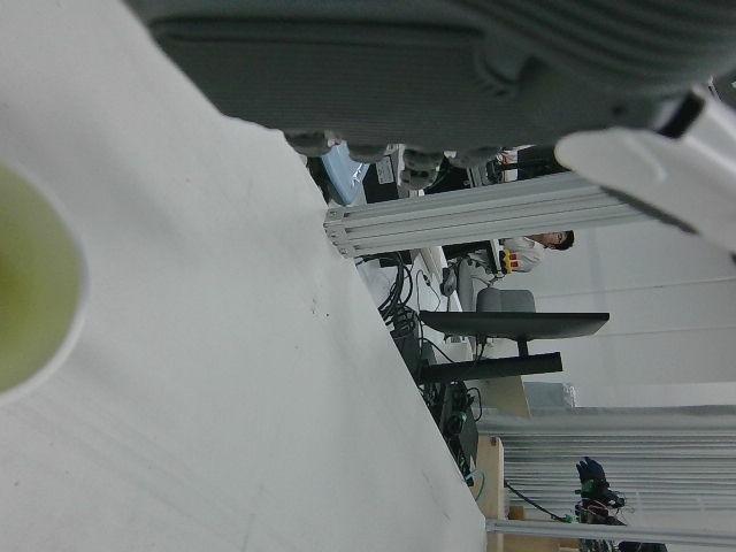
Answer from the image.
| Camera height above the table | 280mm. |
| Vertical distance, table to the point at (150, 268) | 0mm. |
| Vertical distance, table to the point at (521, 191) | 244mm. |
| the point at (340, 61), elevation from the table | 252mm. |
